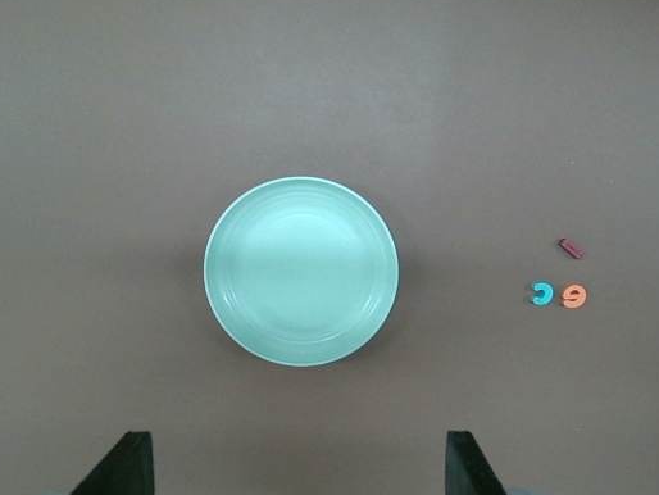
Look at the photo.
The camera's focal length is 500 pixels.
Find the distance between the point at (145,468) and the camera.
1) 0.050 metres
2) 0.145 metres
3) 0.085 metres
2) 0.145 metres
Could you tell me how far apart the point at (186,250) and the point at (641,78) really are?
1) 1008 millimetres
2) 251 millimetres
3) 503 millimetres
3) 503 millimetres
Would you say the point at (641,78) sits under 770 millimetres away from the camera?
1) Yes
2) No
1) Yes
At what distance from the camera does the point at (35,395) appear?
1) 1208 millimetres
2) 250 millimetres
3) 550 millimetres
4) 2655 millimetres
3) 550 millimetres
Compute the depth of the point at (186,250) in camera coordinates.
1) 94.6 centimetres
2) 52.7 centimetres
2) 52.7 centimetres
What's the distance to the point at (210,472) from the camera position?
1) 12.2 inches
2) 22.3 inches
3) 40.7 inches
2) 22.3 inches
